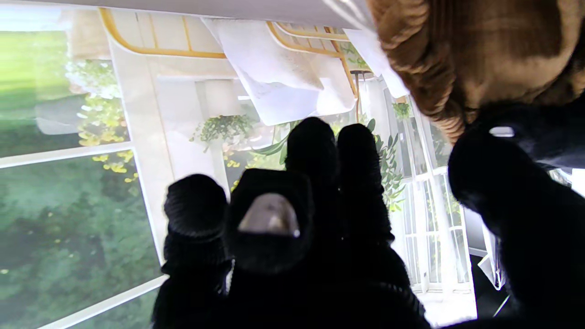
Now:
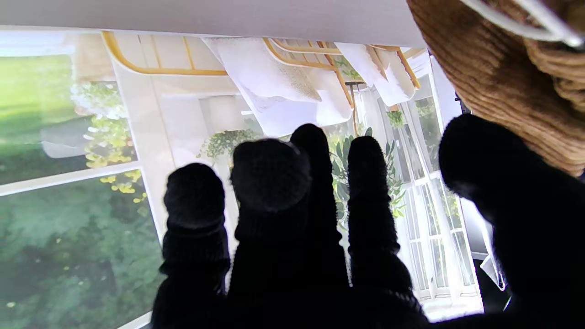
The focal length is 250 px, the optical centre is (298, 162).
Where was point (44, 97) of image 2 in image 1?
[39, 73]
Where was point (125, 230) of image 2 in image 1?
[116, 208]
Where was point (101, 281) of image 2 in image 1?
[90, 255]
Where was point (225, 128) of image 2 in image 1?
[220, 113]
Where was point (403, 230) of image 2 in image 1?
[400, 224]
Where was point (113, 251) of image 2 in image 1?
[103, 227]
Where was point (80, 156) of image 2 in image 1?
[73, 133]
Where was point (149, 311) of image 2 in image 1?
[136, 286]
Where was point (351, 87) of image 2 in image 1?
[356, 75]
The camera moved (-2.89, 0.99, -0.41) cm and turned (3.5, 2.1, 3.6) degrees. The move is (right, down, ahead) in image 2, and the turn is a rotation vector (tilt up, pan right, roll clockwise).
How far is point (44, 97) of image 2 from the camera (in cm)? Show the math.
In image 1: (39, 73)
Lens distortion: small
With the camera's turn undone = (39, 73) rotated by (-3.5, -2.1, -3.6) degrees = (19, 104)
Disparity in x = 19 - 44 = -25 px
Pixels from centre = 19 - 298 = -279 px
Depth = (focal length · move right - pixels from centre · move ahead) / disparity = (250 · (-2.89) - (-279) · (-0.41)) / (-25) = (-722.5 - 114.39) / (-25) = -836.89 / (-25) = 33.5 cm
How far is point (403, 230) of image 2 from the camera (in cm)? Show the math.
In image 1: (400, 224)
Lens distortion: small
With the camera's turn undone = (400, 224) rotated by (-3.5, -2.1, -3.6) degrees = (395, 233)
Disparity in x = 395 - 403 = -8 px, too small to triangulate
Estimated depth ≈ 80.6 cm
